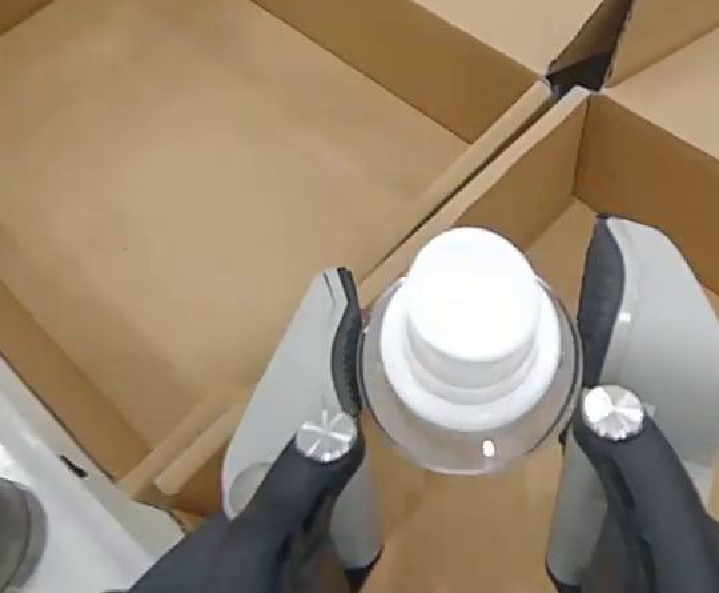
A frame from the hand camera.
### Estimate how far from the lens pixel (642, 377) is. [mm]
It's roughly 96mm from the lens.

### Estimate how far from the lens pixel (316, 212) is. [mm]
It's roughly 317mm from the lens.

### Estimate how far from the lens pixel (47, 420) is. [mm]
It's roughly 212mm from the lens.

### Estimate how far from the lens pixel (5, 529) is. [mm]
It's roughly 256mm from the lens.

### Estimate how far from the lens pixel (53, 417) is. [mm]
It's roughly 223mm from the lens.

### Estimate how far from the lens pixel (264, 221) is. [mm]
It's roughly 320mm from the lens.

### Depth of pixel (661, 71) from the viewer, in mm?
Depth: 254mm.

